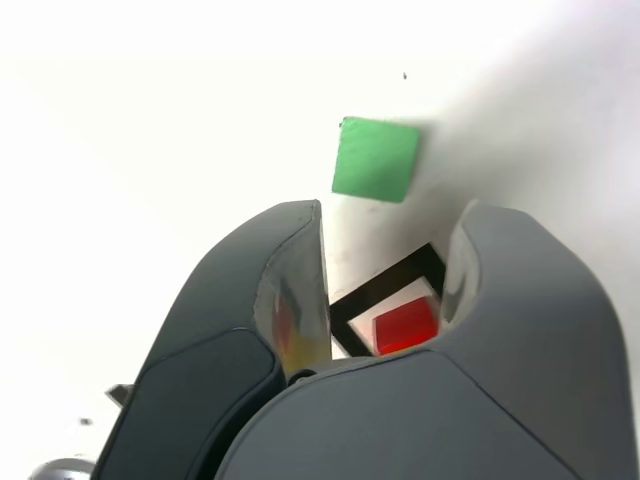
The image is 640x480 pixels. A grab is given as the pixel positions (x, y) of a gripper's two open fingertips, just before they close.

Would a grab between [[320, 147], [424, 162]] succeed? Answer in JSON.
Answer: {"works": true}

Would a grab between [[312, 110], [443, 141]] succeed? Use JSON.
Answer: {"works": true}

